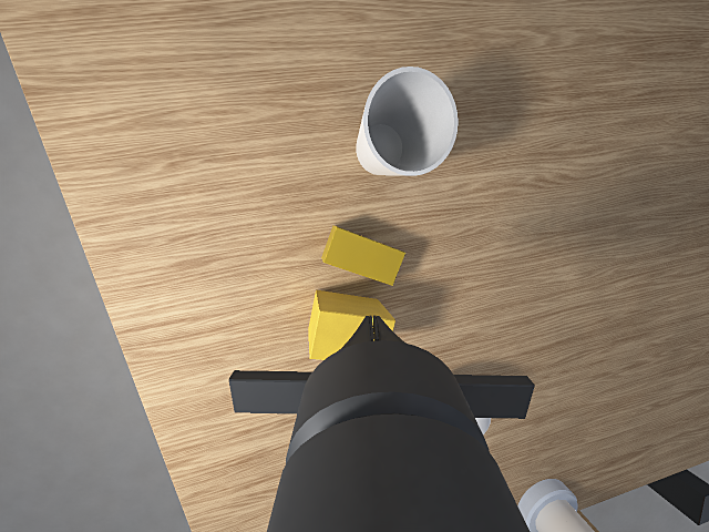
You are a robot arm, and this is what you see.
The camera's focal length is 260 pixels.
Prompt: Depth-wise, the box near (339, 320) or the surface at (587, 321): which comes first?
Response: The box near (339, 320).

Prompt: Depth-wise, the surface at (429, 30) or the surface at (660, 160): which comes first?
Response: The surface at (429, 30).

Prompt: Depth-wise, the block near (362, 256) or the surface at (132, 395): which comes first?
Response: The block near (362, 256).

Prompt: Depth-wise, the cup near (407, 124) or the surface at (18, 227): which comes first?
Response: The cup near (407, 124).

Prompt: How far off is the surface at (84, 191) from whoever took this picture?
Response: 221 millimetres.

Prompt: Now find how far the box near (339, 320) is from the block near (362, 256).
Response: 64 millimetres.

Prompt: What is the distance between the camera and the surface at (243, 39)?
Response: 221 millimetres.

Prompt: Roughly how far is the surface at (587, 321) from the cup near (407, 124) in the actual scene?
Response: 356 millimetres.

